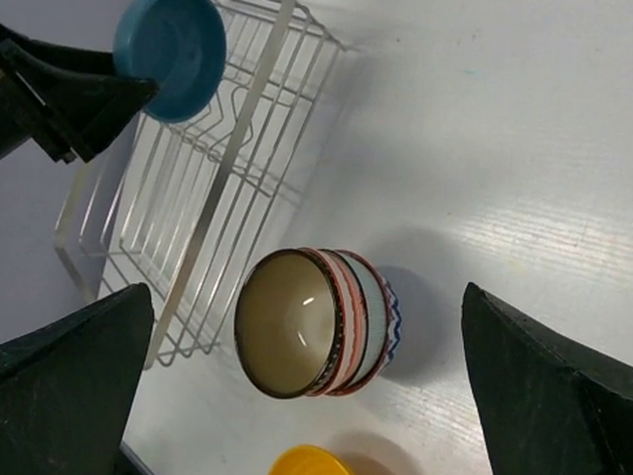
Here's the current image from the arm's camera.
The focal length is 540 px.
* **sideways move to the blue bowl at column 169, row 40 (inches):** left 5.0
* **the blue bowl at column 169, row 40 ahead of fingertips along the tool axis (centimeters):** 33.5
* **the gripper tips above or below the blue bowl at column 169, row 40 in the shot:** below
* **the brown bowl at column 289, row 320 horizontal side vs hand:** left
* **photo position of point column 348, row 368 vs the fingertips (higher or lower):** lower
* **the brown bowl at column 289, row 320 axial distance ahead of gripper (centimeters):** 15.4
